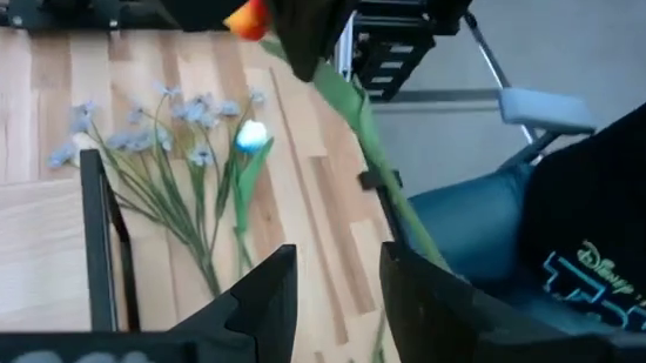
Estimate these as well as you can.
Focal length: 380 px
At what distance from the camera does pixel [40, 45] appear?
0.471 m
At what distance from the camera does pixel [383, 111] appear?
1.772 m
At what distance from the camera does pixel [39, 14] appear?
0.464 m
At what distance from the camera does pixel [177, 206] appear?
0.428 m
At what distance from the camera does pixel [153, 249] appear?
0.400 m
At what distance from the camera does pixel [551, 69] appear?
2.361 m
